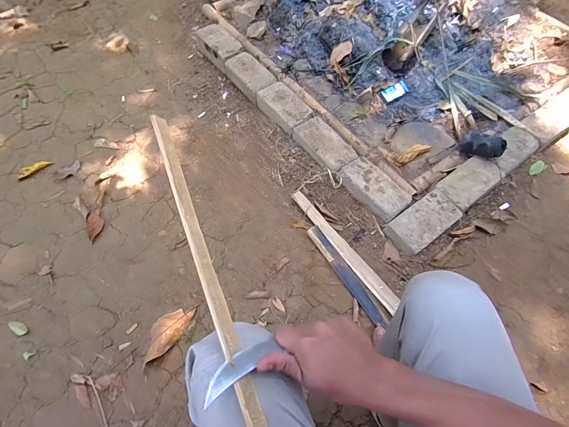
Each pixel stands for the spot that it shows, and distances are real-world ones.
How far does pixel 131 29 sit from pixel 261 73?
709mm

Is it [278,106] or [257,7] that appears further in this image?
[257,7]

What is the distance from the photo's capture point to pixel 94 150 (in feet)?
3.715

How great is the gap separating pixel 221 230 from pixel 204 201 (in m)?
0.118

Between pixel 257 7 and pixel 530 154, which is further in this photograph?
pixel 257 7

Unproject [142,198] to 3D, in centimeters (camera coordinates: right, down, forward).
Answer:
(-44.5, -4.5, 102.9)

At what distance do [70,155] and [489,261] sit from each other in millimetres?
1358

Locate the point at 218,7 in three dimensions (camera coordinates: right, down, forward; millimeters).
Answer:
(-296, -924, 1479)

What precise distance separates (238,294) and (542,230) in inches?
36.14

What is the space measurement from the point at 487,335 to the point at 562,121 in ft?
3.631

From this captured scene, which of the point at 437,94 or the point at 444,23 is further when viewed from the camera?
the point at 444,23

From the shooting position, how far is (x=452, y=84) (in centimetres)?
127.8

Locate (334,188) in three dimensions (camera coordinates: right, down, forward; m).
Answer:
(0.151, -0.077, 1.000)

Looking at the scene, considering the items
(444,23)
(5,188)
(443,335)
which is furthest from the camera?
(444,23)

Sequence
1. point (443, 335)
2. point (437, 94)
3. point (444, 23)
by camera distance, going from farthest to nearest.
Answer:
point (444, 23) > point (437, 94) > point (443, 335)

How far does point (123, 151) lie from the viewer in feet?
3.727

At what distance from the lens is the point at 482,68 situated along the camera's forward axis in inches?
53.52

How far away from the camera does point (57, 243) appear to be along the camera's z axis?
0.952 m

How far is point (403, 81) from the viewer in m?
1.317

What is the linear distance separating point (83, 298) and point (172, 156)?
629 millimetres

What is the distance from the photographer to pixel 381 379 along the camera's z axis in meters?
0.354

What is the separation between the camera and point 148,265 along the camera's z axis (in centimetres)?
91.8

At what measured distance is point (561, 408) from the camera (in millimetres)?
743
